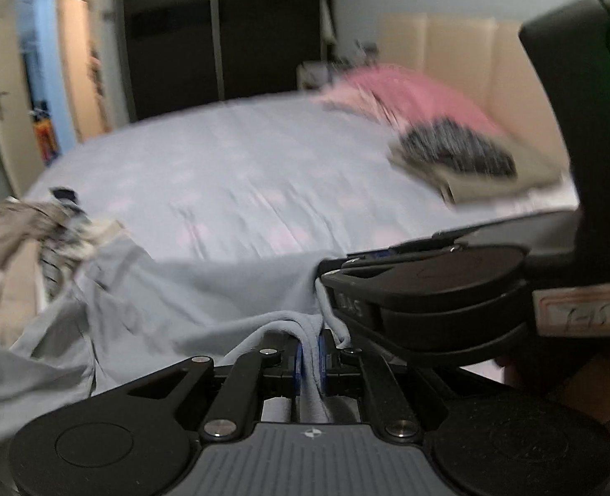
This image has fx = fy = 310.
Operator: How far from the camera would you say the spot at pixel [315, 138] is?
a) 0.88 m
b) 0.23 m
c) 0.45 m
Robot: a
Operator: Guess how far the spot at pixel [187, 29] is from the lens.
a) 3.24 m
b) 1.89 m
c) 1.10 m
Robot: b
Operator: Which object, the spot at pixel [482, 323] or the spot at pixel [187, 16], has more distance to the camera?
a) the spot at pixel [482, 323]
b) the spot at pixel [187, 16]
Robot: b
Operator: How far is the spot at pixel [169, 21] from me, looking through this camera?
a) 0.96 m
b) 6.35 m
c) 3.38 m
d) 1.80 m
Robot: d
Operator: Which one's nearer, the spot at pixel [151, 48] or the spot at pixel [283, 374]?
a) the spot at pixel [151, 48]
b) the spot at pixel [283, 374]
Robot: b
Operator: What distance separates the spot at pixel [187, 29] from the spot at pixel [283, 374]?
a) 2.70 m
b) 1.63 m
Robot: a
